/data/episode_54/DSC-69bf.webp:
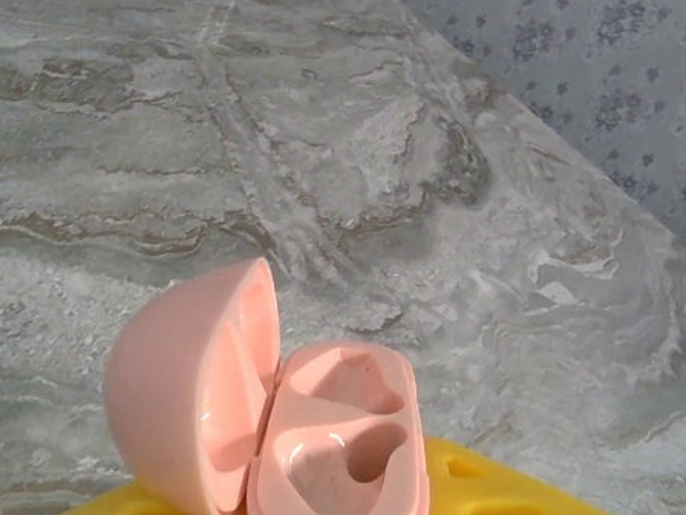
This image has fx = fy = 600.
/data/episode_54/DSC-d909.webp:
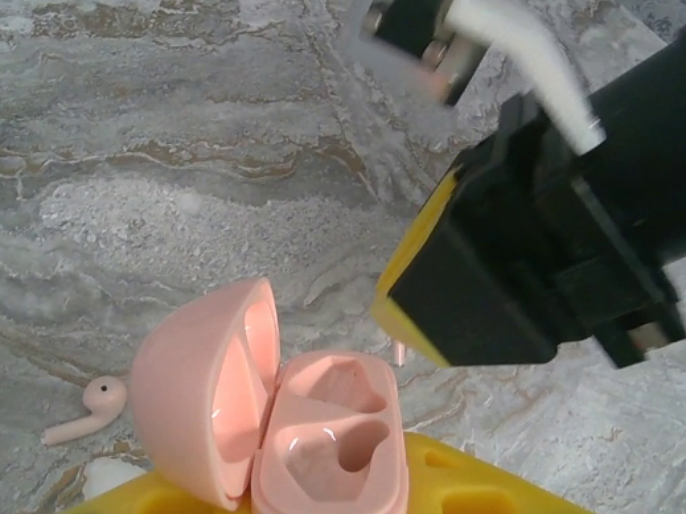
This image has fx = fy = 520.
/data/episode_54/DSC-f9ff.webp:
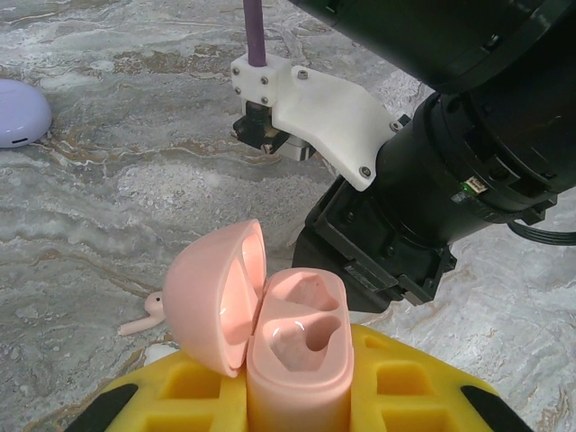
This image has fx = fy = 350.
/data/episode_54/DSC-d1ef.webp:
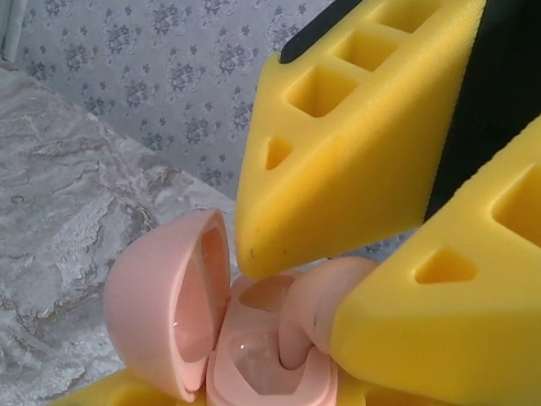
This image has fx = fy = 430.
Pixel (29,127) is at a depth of 54.7 cm.
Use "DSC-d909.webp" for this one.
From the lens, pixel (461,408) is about 24.5 cm away.
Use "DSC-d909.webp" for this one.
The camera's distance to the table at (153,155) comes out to 25.4 cm.
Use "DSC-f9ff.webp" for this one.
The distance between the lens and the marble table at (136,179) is 24.6 cm.
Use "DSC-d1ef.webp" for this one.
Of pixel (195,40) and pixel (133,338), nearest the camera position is pixel (133,338).
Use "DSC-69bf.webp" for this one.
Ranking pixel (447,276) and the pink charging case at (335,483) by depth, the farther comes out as pixel (447,276).
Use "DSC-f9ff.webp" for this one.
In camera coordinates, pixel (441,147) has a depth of 13.2 cm.
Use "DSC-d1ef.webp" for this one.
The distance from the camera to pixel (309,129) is 7.2 cm.
